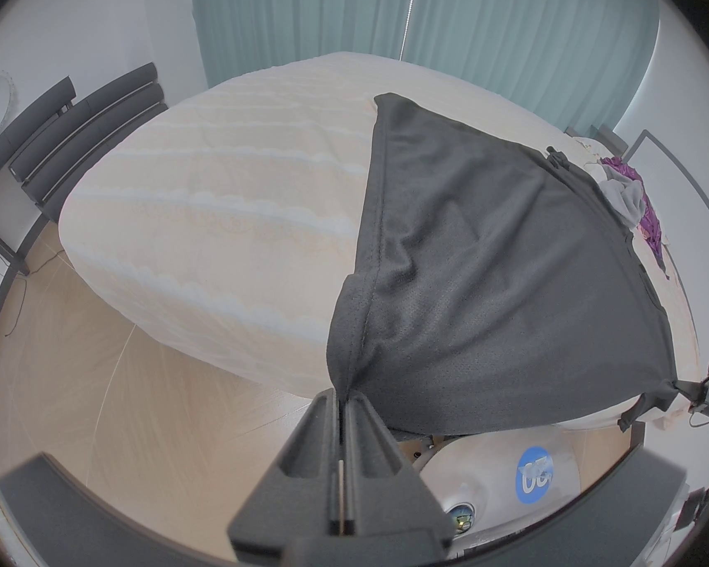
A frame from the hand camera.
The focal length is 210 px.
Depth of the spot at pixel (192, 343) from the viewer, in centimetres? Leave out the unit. 21.5
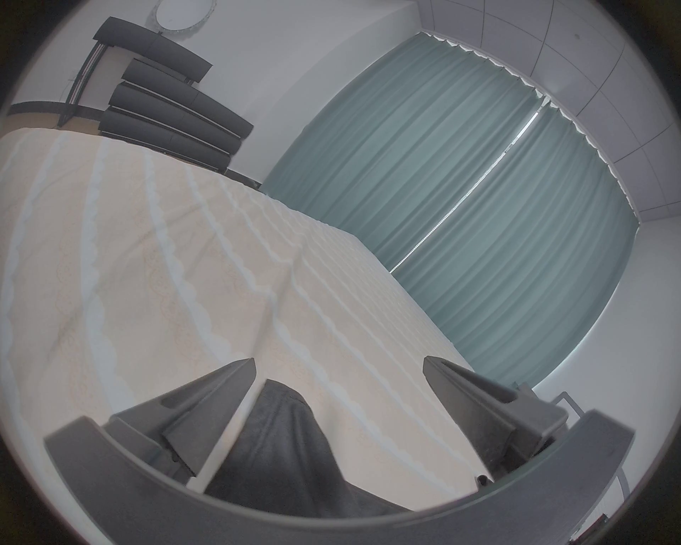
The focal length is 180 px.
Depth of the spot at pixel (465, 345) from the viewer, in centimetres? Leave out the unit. 120.1
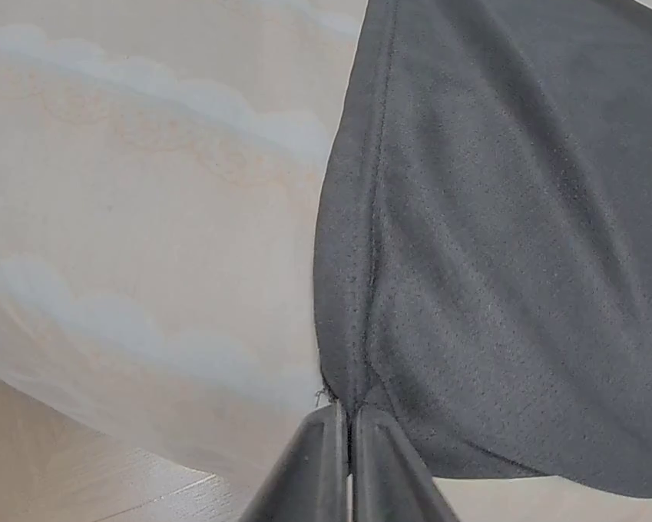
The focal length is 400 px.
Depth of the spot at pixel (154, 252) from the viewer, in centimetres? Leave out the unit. 10.3
